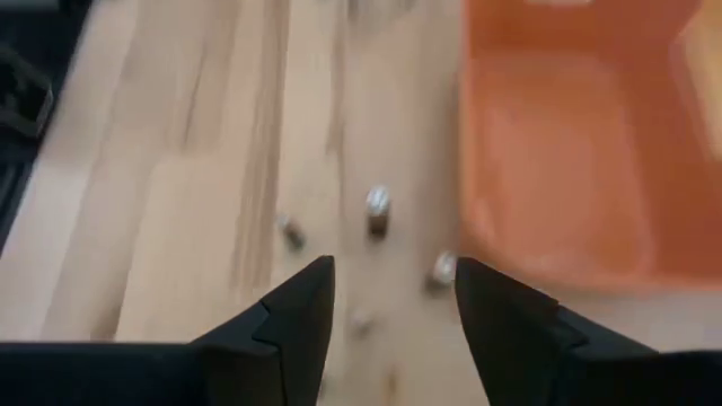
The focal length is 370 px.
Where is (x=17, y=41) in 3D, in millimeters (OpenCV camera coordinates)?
(-275, -130, 288)

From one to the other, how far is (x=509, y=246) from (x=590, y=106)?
125 mm

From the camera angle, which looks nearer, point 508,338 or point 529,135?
point 508,338

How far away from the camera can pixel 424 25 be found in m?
0.30

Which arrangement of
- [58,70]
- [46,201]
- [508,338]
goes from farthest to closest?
[58,70] → [46,201] → [508,338]

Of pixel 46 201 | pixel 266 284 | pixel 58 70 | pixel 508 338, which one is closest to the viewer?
pixel 508 338

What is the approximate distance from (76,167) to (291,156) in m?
0.16

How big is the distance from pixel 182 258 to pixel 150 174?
71mm

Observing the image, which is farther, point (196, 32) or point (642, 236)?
point (196, 32)

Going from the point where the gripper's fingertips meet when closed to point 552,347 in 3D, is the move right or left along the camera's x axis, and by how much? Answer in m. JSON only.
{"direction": "right", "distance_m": 0.021}

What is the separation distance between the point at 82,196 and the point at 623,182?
1.224ft

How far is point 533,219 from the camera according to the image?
24.1 cm

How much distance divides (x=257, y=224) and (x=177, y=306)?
69 mm

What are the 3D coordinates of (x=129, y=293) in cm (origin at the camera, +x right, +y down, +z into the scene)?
(-14.8, 5.6, 22.9)

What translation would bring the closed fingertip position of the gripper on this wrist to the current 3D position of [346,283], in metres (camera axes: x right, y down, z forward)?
(-0.020, 0.030, 0.115)

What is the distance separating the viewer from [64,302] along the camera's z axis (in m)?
0.23

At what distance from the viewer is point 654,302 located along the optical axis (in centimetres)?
21.3

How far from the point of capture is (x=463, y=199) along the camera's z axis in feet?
0.55

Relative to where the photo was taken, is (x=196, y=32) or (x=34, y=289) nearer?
(x=34, y=289)

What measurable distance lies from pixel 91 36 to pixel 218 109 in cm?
14.9

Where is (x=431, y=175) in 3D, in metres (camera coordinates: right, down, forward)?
(0.047, -0.020, 0.250)

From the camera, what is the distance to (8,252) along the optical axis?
0.794 feet

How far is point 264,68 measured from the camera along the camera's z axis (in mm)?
293

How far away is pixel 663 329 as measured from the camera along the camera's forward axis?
0.21 m

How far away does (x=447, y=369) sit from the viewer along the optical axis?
20.4 cm

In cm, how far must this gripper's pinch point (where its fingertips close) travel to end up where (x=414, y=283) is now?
11.9

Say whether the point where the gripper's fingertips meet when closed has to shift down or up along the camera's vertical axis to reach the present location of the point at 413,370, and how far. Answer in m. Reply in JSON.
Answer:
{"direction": "down", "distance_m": 0.074}
